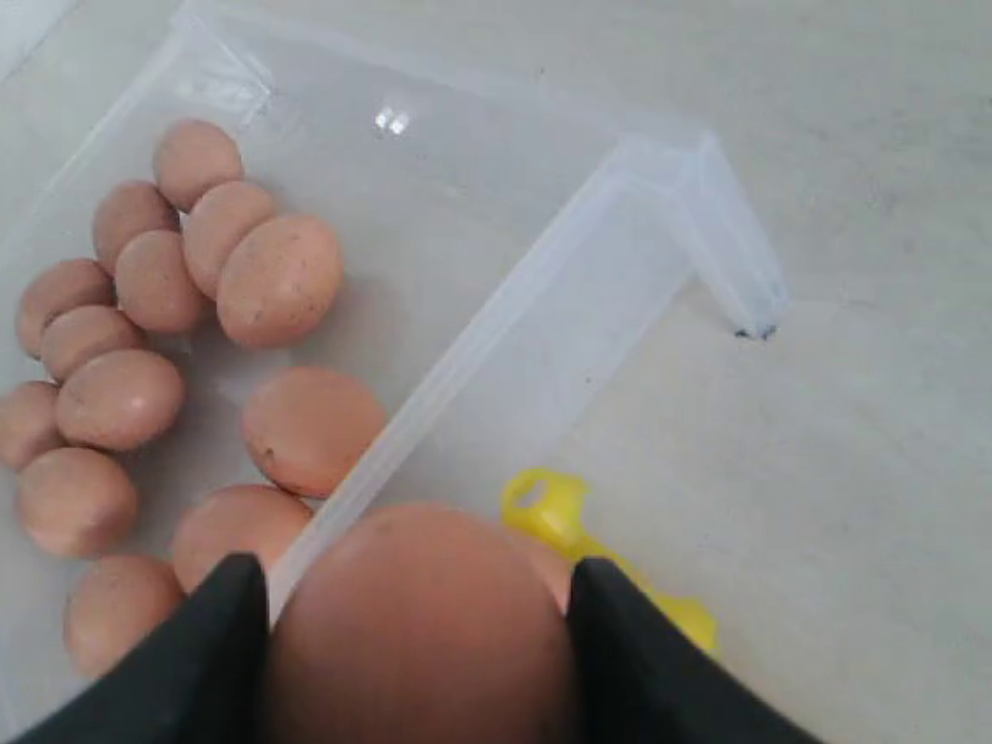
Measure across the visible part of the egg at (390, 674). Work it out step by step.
Actual size ≈ 3.6 cm
Endpoints: (264, 673), (574, 676)
Size in the image = √((574 − 264)² + (676 − 673)²) = 310 px
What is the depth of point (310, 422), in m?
0.267
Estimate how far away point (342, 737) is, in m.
0.088
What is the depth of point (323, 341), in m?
0.358
